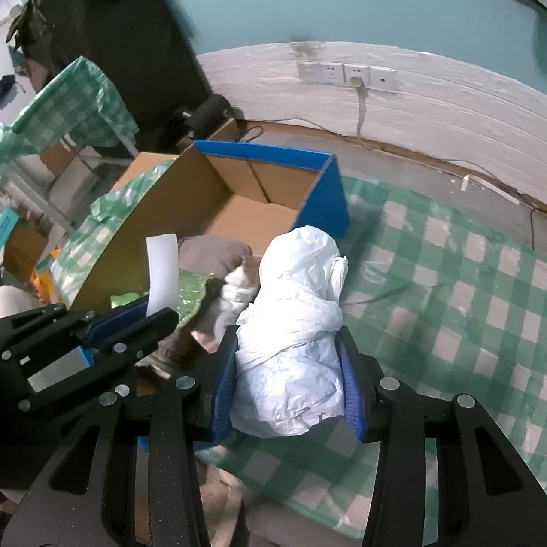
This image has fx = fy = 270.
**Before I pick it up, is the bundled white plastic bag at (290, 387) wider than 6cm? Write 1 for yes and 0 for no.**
0

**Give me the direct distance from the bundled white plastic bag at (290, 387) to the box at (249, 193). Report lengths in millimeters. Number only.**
340

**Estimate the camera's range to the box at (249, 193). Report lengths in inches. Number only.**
15.0

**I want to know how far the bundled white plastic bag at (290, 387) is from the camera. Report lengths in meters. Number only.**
0.082

